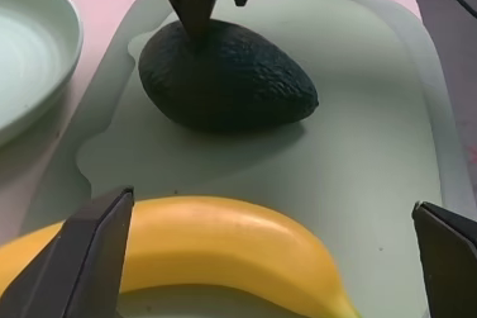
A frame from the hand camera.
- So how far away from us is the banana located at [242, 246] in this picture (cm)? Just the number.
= 18.3
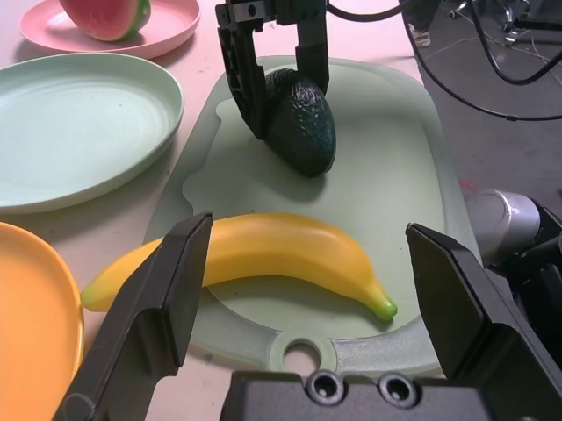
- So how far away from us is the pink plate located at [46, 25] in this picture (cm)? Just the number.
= 39.7
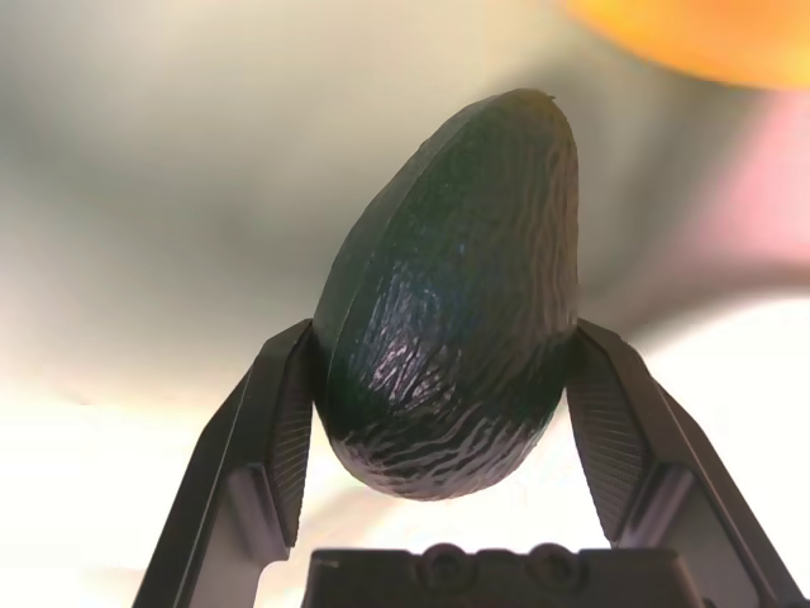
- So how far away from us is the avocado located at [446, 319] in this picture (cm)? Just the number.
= 10.0
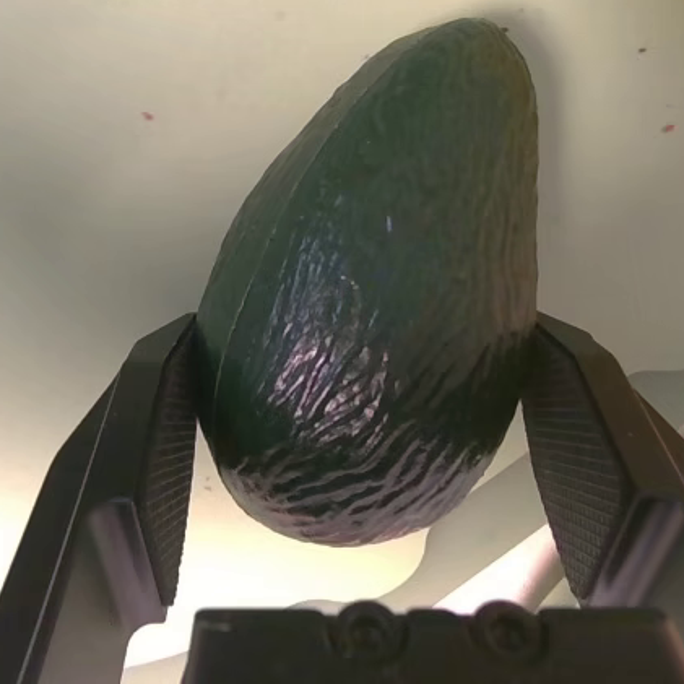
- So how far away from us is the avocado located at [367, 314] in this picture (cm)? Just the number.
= 9.5
